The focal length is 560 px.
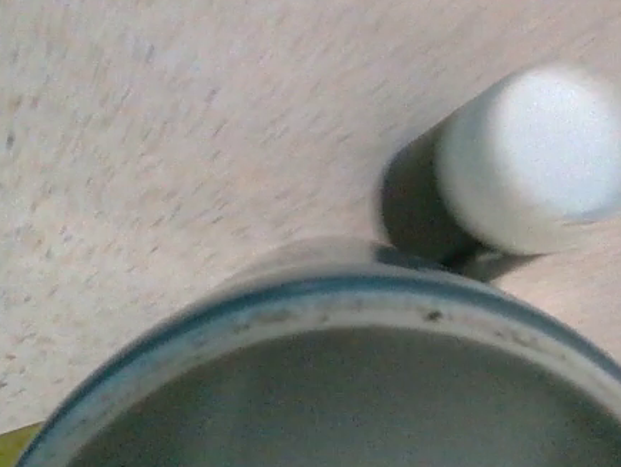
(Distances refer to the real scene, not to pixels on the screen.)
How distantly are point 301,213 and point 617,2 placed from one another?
10.65 inches

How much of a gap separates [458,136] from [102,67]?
0.587ft

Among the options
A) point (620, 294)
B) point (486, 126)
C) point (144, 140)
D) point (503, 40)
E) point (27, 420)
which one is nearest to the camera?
point (486, 126)

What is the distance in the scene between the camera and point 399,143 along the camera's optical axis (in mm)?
306

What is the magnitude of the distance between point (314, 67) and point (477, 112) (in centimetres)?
12.1

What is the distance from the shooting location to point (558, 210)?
0.199 metres

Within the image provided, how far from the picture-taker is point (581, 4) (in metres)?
0.356

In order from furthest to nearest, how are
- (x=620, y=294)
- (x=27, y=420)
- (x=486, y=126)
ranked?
(x=620, y=294), (x=27, y=420), (x=486, y=126)

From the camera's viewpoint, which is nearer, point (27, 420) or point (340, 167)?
point (27, 420)

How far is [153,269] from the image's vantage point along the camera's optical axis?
0.871 ft

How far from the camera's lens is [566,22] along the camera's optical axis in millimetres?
351

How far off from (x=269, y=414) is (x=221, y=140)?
24.4cm

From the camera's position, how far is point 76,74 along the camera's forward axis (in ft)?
0.915

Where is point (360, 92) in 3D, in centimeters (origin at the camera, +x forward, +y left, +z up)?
(30.8, -2.8, 7.8)

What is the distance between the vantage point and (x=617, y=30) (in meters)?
0.358

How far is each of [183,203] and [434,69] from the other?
0.163m

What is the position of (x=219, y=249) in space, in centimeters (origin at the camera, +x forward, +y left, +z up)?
(27.3, 4.4, -0.8)

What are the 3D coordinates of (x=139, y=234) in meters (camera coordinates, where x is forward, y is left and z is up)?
(0.268, 0.080, -0.001)

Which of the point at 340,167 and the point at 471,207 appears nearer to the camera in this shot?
the point at 471,207

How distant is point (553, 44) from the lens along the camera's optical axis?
0.344 m

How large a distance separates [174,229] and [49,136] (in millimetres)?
73

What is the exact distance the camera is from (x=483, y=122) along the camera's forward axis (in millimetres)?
206

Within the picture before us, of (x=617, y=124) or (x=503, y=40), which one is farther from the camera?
(x=503, y=40)
